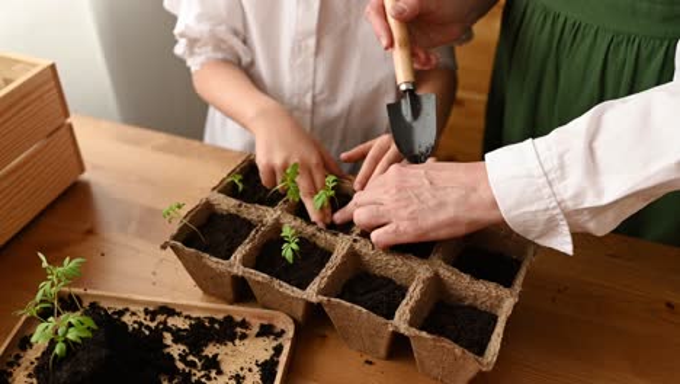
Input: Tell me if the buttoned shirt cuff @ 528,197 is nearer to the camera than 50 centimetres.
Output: nope
